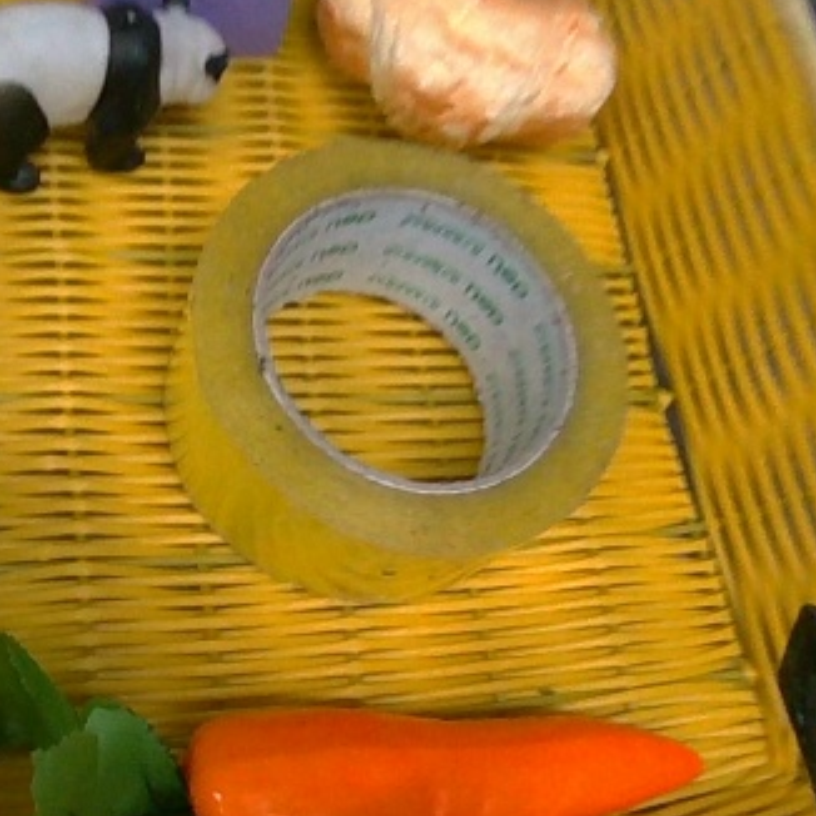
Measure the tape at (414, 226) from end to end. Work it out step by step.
Real span ≈ 11.9 cm
Edge pixels: (345, 599), (457, 155)
Apparent span = √((457 - 345)² + (599 - 155)²) = 458 px
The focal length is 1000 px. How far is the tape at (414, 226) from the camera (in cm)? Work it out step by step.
Distance = focal length · real span / apparent span = 1000 · 11.9 / 458 = 26.0 cm
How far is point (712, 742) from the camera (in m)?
0.274
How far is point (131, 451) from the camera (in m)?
0.270
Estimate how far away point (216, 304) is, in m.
0.231
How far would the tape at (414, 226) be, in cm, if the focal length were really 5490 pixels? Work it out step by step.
Distance = focal length · real span / apparent span = 5490 · 11.9 / 458 = 142.6 cm
